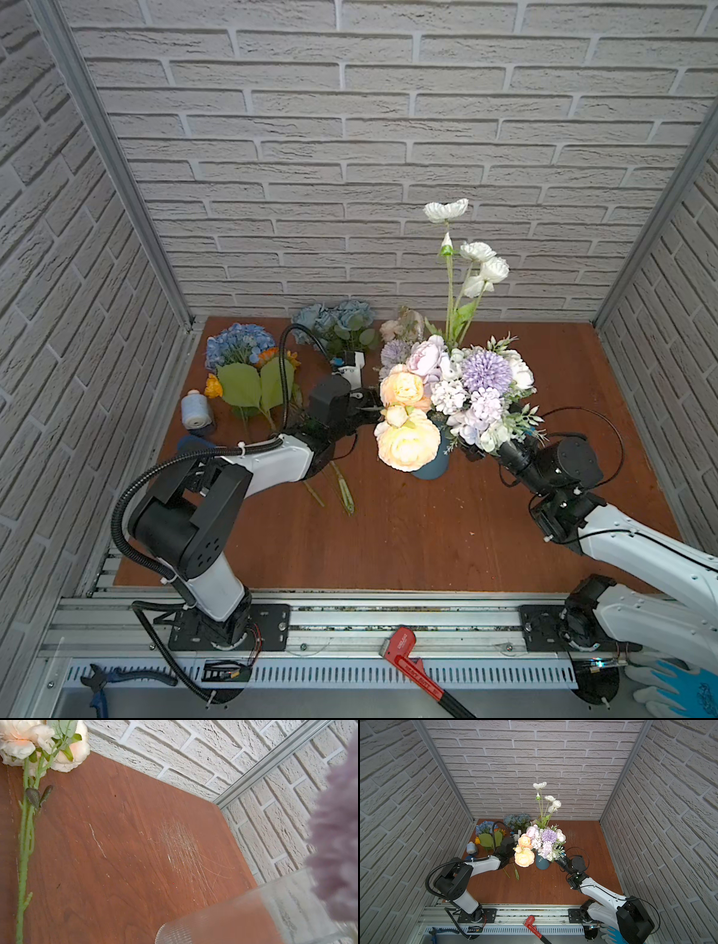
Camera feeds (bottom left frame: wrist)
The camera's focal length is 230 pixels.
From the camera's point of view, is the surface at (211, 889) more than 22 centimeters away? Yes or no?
Yes.
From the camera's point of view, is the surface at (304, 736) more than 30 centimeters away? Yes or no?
Yes.
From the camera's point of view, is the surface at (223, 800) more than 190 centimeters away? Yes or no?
No.
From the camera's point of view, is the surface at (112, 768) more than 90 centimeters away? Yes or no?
No.
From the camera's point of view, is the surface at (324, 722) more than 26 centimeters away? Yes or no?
Yes.
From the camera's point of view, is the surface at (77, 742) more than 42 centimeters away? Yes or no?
No.
